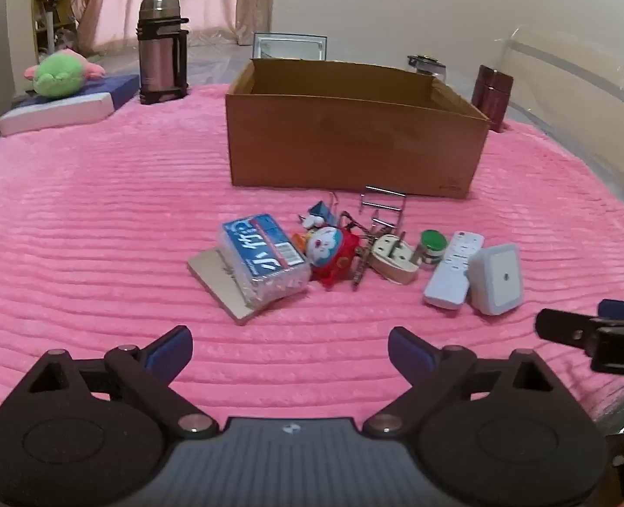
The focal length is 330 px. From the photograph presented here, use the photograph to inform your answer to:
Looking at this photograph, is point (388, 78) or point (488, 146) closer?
point (388, 78)

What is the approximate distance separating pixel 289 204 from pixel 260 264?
0.500 ft

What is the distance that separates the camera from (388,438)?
5.8cm

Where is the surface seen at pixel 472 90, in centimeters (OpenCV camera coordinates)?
(81.4, -80.7, 133.4)

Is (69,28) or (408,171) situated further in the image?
(69,28)

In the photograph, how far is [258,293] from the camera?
25.4 centimetres

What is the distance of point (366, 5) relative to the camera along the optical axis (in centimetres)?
114.8

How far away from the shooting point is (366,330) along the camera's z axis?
0.857ft

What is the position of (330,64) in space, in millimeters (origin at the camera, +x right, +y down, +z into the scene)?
(36, -322, 486)

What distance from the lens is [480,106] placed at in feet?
2.544

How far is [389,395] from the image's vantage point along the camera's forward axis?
219 millimetres

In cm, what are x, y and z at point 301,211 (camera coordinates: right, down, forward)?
(-1.2, -5.0, 38.3)

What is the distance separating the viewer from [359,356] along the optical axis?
0.243 meters

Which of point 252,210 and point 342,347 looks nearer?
point 342,347

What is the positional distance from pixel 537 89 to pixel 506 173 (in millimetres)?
1122

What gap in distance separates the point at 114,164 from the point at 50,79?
0.443m

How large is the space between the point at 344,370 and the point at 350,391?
0.72 inches

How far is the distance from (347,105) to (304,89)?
0.218m

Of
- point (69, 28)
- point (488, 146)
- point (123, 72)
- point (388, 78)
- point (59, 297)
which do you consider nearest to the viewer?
point (59, 297)

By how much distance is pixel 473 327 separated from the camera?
0.272 meters

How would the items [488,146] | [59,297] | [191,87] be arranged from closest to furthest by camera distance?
[59,297], [488,146], [191,87]

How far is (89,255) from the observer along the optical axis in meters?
0.288

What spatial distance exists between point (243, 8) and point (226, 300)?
2.096 meters
